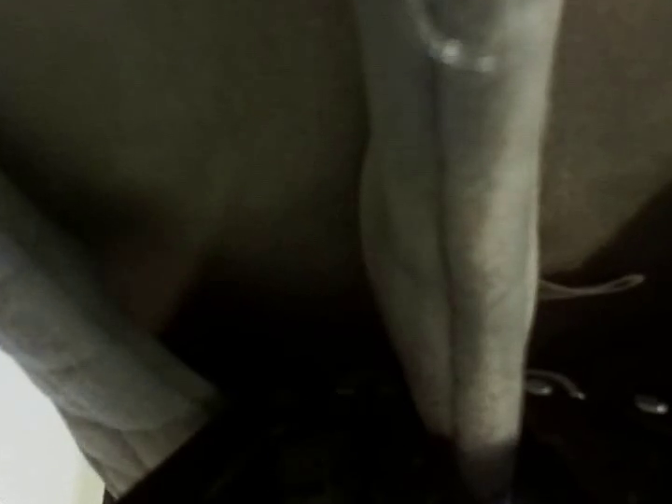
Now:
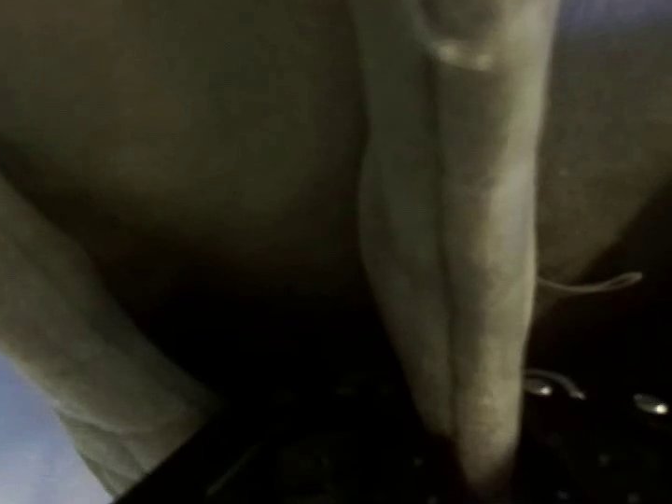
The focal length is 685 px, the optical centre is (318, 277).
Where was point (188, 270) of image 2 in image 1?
moved
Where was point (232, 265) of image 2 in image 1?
moved
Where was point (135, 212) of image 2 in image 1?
moved
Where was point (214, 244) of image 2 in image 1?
moved
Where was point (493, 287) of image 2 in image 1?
moved
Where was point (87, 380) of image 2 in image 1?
moved
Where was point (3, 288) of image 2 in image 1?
moved
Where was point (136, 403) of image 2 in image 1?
moved
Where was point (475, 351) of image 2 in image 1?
moved
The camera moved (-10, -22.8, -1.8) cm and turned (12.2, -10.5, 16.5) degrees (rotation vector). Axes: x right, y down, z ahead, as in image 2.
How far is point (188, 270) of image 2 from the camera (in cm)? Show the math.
In image 1: it moved, so can't triangulate
Estimated depth ≈ 12.1 cm
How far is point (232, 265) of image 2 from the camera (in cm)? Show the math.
In image 1: it moved, so can't triangulate
Estimated depth ≈ 12.1 cm
